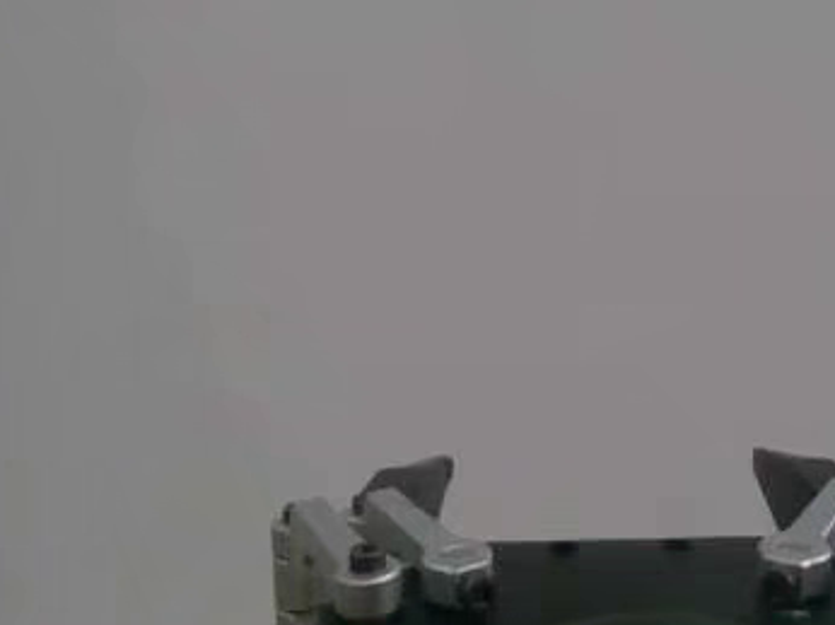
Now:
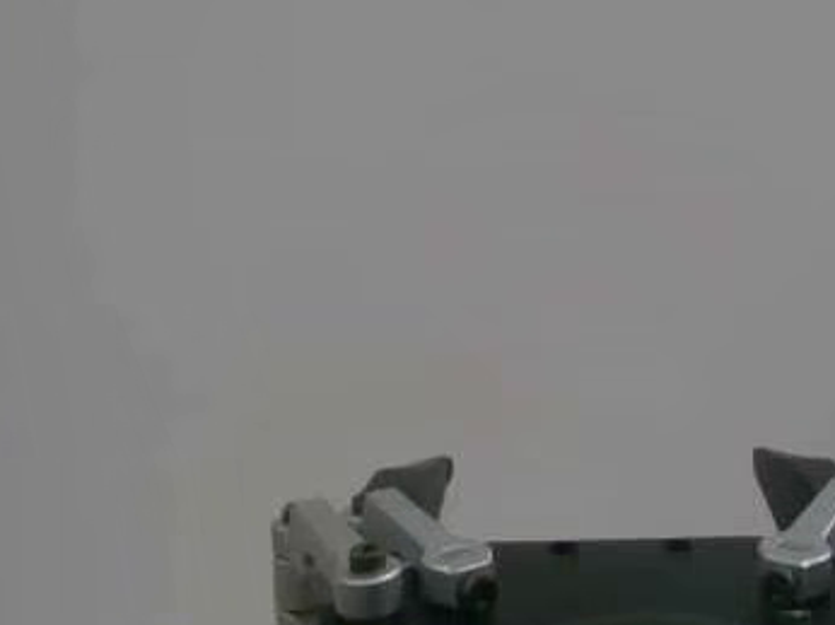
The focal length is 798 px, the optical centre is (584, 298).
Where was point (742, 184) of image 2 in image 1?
out of view
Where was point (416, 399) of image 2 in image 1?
[618, 500]
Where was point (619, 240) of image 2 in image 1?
out of view
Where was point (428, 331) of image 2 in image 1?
[636, 429]
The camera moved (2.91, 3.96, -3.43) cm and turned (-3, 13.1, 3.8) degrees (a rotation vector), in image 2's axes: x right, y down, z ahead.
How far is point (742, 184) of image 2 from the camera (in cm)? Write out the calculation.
Match in image 1: out of view, so can't triangulate
Depth: about 62.6 cm
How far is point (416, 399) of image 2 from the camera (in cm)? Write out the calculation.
Match in image 1: (618, 500)
Lens distortion: small
Without the rotation = (618, 500) rotated by (3, -13.1, -3.8) degrees = (447, 462)
Shift in y = 462 - 399 = 63 px
Pixels from centre = 462 - 298 = 164 px
Depth = (focal length * move down - pixels from centre * move ahead) / shift = (798 * 3.96 - 164 * (-3.43)) / 63 = (3160.08 - (-562.52)) / 63 = 3722.6 / 63 = 59.1 cm
